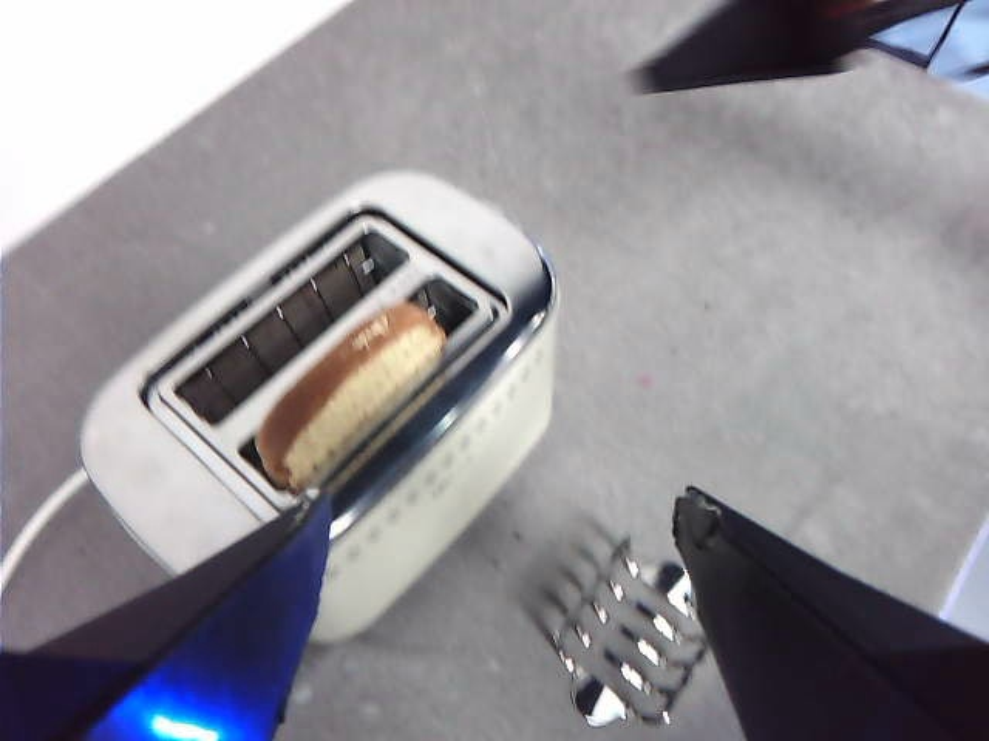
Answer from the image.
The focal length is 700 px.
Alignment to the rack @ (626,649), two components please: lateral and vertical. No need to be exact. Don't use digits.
Seventy-nine millimetres to the right, then two hundred sixty-one millimetres down
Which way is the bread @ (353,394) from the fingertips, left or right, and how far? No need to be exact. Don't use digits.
Seventy-two millimetres to the left
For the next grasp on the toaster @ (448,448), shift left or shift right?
Left
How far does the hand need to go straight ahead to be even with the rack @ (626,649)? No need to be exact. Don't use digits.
Two hundred fifty-four millimetres
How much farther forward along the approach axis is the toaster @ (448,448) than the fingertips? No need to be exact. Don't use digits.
Two hundred eleven millimetres
